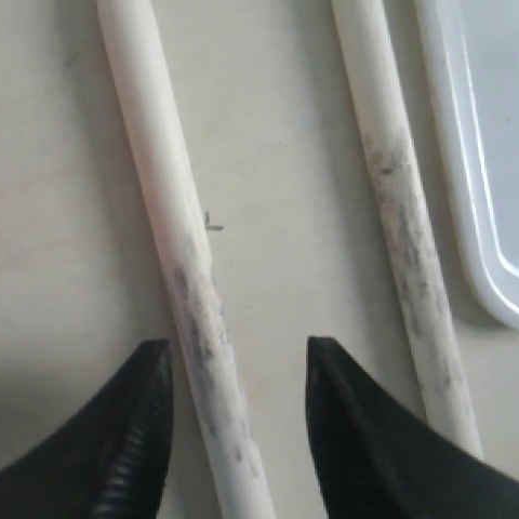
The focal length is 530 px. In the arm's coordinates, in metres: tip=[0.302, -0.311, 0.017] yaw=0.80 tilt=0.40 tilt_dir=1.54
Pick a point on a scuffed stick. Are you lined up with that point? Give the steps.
Scuffed stick: at (129, 22)
Where the gripper would land: (210, 341)
Error right in the picture ≈ -0.019 m
Error up in the picture ≈ 0.084 m
Picture right, in the arm's axes = (cos(yaw), sin(yaw)) = (cos(0.80), sin(0.80)) = (0.697, 0.717)
Picture up, in the arm's axes = (-sin(yaw), cos(yaw)) = (-0.717, 0.697)
Move = error right × picture right + error up × picture up = -0.019 × (0.697, 0.717) + 0.084 × (-0.717, 0.697) = (-0.073, 0.045) m
New position = tip + move = (0.302, -0.311) + (-0.073, 0.045) = (0.229, -0.266) m
Distance to move = √((-0.073)² + 0.045²) = 0.086 m
Lined up (within 0.02 m)? 0.086 ≥ 0.02, so no
